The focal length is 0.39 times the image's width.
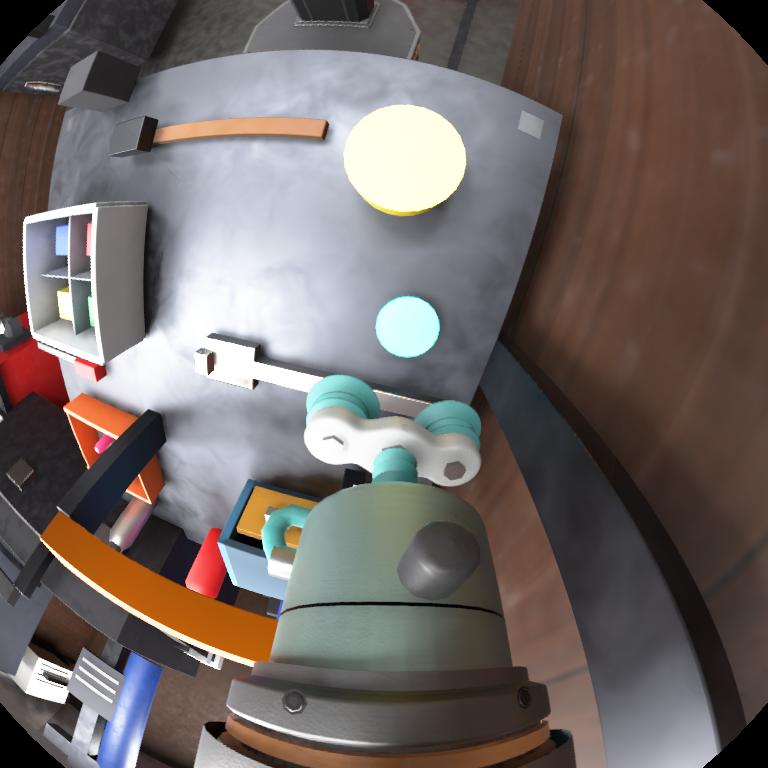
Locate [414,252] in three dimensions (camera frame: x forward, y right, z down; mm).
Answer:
(278, 30, -130)

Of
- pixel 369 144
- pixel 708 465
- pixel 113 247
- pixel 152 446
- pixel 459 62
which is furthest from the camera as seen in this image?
pixel 459 62

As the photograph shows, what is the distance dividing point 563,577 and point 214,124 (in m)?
0.483

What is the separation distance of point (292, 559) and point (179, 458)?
50.7 cm

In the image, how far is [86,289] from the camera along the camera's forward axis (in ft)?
0.858

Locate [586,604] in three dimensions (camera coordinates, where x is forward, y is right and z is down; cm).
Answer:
(10.1, 10.5, 11.5)

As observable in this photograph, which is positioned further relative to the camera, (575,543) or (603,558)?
(575,543)

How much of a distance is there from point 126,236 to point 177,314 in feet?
0.406

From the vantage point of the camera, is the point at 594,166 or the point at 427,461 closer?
the point at 427,461

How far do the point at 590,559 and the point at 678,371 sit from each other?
133 millimetres

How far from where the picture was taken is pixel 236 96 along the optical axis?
190mm

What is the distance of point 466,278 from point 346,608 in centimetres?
30.1

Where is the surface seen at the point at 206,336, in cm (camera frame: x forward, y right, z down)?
(30.9, -20.9, -5.6)

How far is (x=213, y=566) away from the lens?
44.7 centimetres

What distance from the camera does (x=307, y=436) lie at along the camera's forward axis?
0.354 feet

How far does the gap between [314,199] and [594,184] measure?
1.019ft

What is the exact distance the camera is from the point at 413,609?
0.039 metres

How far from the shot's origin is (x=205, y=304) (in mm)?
307

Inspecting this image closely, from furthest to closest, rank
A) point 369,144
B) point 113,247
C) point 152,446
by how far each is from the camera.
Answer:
point 152,446 → point 113,247 → point 369,144

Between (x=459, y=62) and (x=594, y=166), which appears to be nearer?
(x=594, y=166)

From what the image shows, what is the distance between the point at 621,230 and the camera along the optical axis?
192 millimetres

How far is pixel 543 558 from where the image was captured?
0.217 meters

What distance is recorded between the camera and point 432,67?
179 mm
